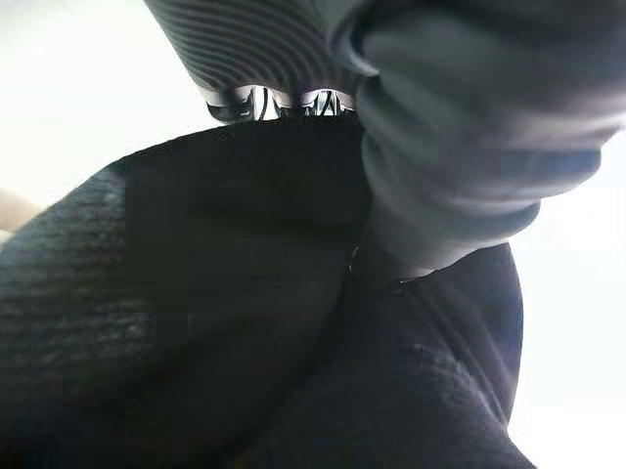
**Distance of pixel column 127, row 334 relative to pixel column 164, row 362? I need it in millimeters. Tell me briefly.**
~10 mm

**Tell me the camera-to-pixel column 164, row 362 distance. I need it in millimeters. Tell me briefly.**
That's 66 mm.

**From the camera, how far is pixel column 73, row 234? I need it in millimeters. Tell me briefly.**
Roughly 63 mm from the viewpoint.

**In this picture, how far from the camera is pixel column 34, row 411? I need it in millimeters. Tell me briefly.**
The depth is 55 mm.

